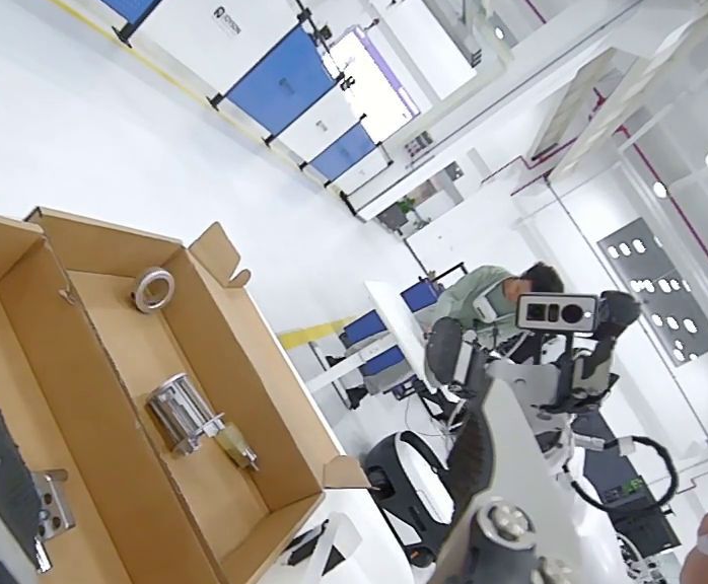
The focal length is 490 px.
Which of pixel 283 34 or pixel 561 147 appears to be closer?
pixel 283 34

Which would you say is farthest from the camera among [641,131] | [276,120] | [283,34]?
[641,131]

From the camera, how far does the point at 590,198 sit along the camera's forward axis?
7.576m

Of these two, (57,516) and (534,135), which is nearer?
(57,516)

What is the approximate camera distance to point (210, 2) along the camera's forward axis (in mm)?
3408

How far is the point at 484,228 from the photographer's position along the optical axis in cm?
738.2

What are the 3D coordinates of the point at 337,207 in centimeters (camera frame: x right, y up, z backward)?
(-21.4, 101.5, -619.1)

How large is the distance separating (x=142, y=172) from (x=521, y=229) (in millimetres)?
6065

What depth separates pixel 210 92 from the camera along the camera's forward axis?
4.078m

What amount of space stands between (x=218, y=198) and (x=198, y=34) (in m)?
1.369

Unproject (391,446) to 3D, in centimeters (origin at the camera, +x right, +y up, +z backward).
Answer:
(19.2, -77.3, -247.6)

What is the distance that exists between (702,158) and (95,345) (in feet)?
26.203

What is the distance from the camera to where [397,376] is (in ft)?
11.446

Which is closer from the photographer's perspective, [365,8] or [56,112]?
[56,112]

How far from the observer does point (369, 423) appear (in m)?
3.233

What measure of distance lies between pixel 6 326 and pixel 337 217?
5753 millimetres

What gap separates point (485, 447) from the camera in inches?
4.09

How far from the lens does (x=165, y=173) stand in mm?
2550

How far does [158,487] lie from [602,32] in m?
6.664

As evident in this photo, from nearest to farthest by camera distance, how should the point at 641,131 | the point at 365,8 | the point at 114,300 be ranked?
the point at 114,300 < the point at 365,8 < the point at 641,131

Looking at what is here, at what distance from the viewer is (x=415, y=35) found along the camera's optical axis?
21.950 feet

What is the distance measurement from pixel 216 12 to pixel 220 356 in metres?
3.717

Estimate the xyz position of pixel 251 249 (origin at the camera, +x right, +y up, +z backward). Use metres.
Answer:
(-0.633, 0.268, -3.053)
